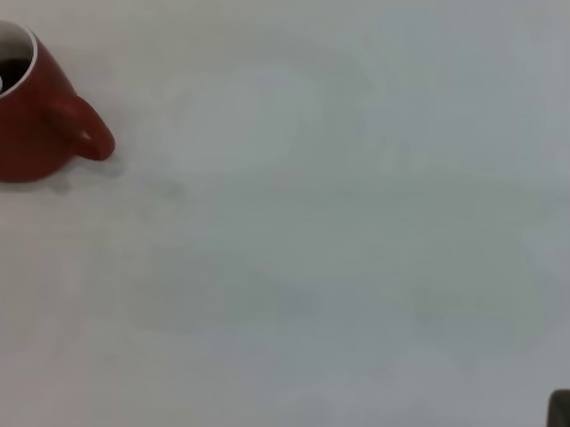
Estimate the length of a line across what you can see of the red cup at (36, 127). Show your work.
True span ≈ 10.5 cm
Edges: (36, 36), (36, 179)
Apparent span = 179 - 36 = 143 px
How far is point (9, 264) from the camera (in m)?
0.522
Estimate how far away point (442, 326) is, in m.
0.504
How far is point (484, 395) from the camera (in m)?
0.482
